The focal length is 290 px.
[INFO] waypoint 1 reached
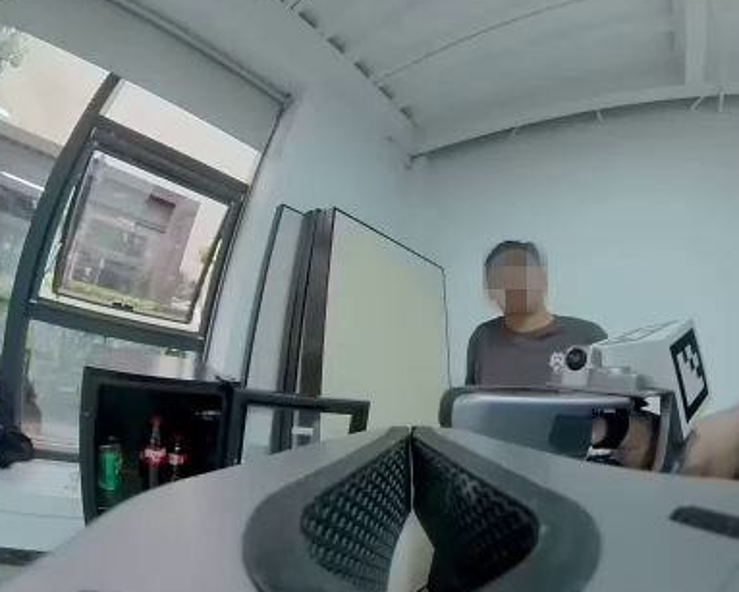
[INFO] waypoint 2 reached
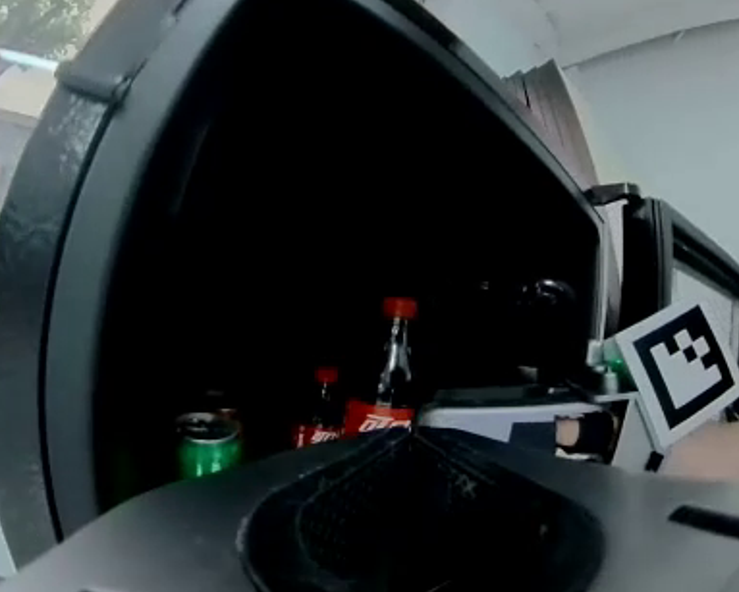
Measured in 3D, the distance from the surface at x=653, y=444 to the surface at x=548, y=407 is 6 centimetres.
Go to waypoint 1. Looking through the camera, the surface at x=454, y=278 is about 185 centimetres away.
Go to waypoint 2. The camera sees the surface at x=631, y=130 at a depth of 111 centimetres.
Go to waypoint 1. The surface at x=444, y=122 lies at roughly 206 centimetres from the camera.
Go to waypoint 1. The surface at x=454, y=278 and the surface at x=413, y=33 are 161 centimetres apart.
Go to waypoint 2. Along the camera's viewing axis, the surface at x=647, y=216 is 19 centimetres out.
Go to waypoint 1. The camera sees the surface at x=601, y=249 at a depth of 128 centimetres.
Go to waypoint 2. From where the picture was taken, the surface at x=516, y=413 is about 13 centimetres away.
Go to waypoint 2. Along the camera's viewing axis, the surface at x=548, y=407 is 13 centimetres out.
